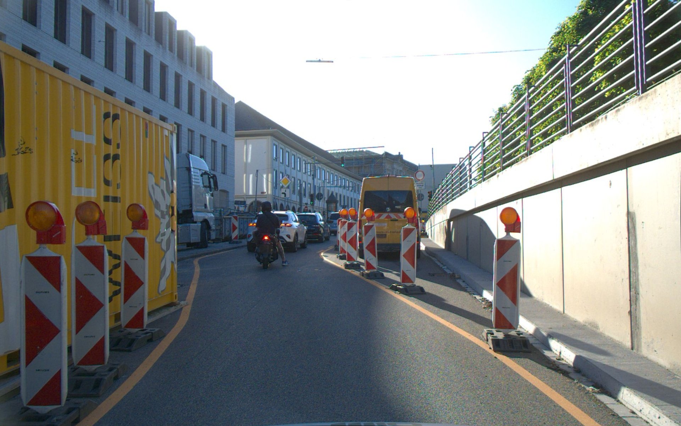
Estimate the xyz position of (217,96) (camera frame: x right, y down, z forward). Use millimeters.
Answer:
(-11610, -9755, 51744)

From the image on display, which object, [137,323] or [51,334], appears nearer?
[51,334]

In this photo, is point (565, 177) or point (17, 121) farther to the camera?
point (565, 177)

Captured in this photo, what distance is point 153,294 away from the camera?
7.15 m

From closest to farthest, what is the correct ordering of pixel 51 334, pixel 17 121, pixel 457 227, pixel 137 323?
pixel 51 334, pixel 17 121, pixel 137 323, pixel 457 227

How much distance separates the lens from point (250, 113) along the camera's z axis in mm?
72169

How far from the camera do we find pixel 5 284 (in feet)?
14.8

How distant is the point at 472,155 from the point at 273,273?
6204 mm

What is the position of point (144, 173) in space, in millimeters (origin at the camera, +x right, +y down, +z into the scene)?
(-2631, -455, 7463)

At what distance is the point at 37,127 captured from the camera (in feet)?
16.3

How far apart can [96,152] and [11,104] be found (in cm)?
154

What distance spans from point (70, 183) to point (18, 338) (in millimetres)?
1521

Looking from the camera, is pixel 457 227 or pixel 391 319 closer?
pixel 391 319

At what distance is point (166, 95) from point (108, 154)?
37.9 m

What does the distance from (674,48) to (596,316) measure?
10.2 ft

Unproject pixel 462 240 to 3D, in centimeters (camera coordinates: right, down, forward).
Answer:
(346, 88, 1696)

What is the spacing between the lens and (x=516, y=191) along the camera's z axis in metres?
10.1

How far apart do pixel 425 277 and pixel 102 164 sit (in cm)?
838

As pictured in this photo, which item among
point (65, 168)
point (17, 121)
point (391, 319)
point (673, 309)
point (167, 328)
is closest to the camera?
point (17, 121)

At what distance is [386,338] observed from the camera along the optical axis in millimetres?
6840

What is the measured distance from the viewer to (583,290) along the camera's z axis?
7237mm

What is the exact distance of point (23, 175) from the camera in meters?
4.79

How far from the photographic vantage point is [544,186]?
28.7 feet
